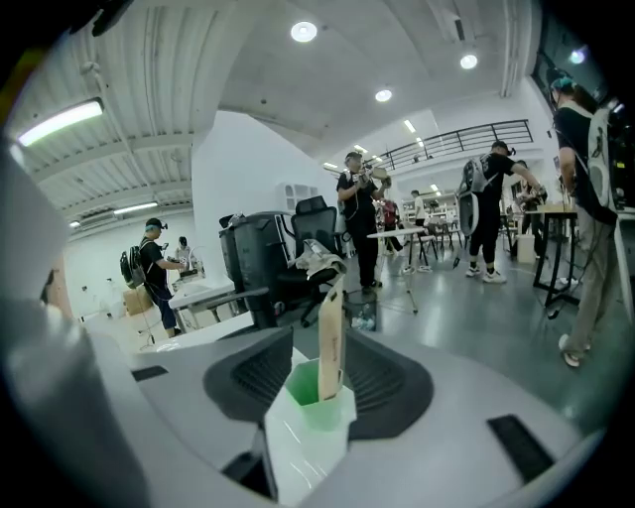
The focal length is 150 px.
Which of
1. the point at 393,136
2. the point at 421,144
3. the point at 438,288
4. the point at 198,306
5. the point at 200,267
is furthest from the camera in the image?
the point at 393,136

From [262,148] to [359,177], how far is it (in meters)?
2.412

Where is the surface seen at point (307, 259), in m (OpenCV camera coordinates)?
(-0.110, 0.045, 1.348)

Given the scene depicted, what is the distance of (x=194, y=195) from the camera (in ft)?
4.397

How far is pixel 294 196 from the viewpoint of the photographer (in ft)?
9.636

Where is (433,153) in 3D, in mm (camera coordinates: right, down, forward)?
(3901, -3474, 3804)

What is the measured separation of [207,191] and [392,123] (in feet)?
22.937

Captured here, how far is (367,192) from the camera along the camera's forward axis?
1560 mm

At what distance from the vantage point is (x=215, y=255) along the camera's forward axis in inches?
58.15

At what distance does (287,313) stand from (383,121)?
7.291 meters

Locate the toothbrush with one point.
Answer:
[330, 340]

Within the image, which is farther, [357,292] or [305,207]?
[305,207]

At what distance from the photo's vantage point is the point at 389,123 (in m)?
4.571

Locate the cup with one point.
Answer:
[316, 416]

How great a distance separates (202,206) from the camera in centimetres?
138.1

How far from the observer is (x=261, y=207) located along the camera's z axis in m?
2.557

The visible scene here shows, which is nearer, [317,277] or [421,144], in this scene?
[317,277]

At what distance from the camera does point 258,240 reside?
1.373 metres

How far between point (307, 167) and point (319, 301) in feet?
10.567
